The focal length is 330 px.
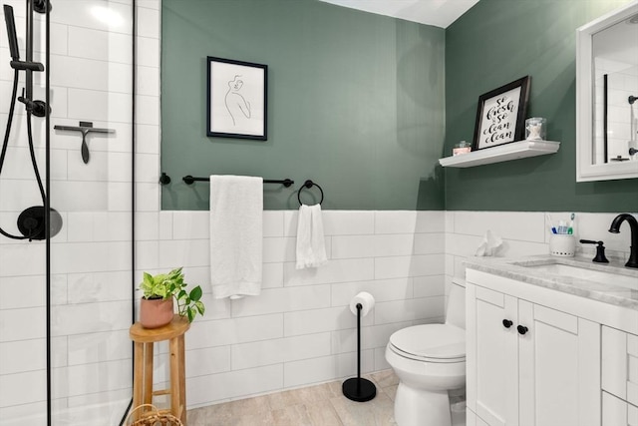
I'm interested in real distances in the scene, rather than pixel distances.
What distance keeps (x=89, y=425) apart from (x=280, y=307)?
39.1 inches

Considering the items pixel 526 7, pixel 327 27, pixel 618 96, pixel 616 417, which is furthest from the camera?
pixel 327 27

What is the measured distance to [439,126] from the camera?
2354 mm

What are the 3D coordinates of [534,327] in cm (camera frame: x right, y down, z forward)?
(72, 38, 110)

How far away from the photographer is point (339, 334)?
6.94 ft

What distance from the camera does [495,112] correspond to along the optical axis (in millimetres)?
1909

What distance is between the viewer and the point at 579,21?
152 centimetres

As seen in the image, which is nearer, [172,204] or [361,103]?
[172,204]

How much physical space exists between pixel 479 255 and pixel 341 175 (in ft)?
3.10

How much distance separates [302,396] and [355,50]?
7.09 feet

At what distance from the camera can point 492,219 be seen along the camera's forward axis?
6.47 feet

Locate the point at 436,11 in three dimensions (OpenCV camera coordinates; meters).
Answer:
(0.77, -1.32, 2.18)

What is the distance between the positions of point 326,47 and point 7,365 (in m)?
2.14

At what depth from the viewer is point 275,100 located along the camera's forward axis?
6.52 ft

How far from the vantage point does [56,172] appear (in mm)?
1108

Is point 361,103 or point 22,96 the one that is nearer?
point 22,96

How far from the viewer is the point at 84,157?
1.33 meters

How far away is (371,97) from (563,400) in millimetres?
1822

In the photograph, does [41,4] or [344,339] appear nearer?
[41,4]

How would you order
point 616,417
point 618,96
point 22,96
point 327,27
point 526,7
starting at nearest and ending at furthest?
point 616,417 → point 22,96 → point 618,96 → point 526,7 → point 327,27

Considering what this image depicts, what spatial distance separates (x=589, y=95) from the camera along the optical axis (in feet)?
4.58

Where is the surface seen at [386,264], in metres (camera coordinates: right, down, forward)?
(0.45, 0.35, 2.22)

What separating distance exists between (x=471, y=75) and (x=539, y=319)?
163cm
